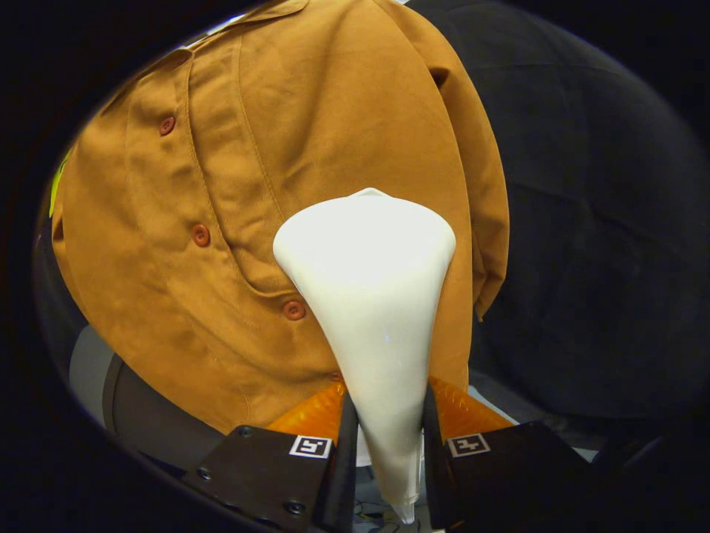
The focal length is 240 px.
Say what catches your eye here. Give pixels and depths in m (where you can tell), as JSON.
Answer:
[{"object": "white garment steamer", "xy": [370, 295]}, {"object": "brown button-up shirt", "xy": [237, 186], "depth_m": 0.124}, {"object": "square coded marker", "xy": [309, 446], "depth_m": 0.061}]

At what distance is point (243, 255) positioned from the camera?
142 millimetres

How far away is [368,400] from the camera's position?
102 mm

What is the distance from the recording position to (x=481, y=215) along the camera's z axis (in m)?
0.194

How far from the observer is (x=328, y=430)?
8.0cm

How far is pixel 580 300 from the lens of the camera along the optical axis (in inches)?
13.43

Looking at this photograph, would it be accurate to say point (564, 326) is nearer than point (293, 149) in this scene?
No

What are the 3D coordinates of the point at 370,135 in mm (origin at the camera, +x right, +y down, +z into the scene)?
(6, -92, 127)

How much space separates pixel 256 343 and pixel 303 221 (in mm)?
102

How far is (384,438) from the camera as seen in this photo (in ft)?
0.305

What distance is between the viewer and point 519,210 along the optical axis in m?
0.441

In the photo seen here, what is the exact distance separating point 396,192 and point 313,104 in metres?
0.086

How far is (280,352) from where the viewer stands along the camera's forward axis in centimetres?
16.2

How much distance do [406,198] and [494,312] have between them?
0.626 meters

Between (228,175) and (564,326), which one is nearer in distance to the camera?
(228,175)

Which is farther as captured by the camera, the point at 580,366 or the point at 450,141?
the point at 580,366

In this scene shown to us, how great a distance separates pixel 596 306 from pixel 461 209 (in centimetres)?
46.1

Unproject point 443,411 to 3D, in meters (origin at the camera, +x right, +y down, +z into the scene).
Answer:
(0.039, 0.078, 0.089)
